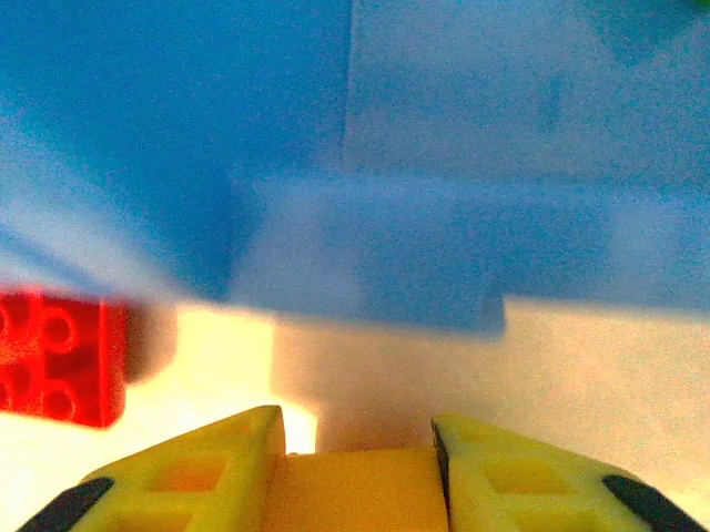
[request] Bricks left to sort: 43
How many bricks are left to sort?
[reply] There are 43 bricks left to sort.
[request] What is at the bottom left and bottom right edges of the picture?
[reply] They are the yellow fingers of the gripper.
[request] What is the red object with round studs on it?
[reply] A toy building brick
[request] camera to the blue bin at (x=466, y=166) distance pls
Roughly is fine.
[reply] 4 in.
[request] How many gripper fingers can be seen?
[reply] Two fingers
